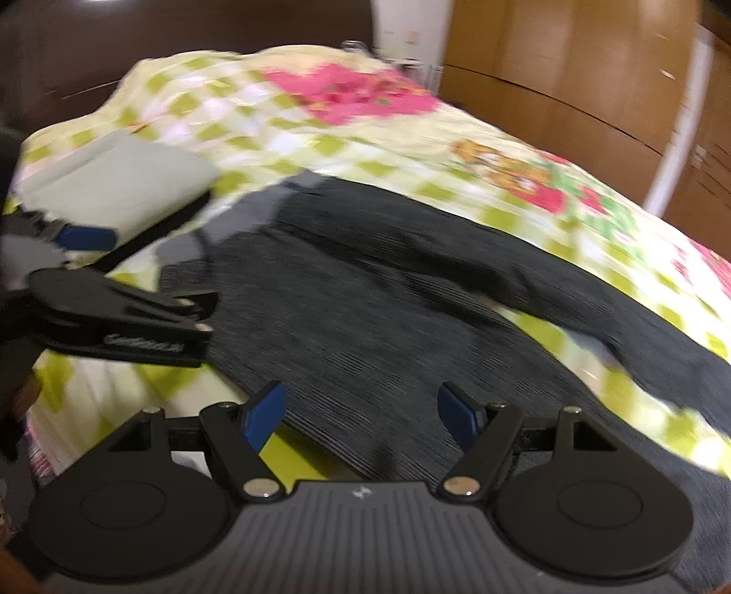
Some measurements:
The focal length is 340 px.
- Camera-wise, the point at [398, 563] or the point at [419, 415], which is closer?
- The point at [398, 563].
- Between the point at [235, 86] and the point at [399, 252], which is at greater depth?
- The point at [235, 86].
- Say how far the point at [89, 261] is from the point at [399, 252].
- 30.9 centimetres.
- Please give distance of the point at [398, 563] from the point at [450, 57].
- 258.2 centimetres.
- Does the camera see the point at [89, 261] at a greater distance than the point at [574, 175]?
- No.
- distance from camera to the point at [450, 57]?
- 183.7 centimetres.
